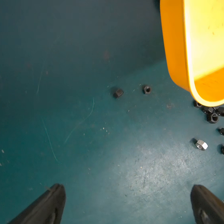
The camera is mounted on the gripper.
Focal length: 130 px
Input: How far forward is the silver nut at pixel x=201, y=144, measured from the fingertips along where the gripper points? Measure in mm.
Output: 191 mm
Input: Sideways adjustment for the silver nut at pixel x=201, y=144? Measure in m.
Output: 0.171 m right
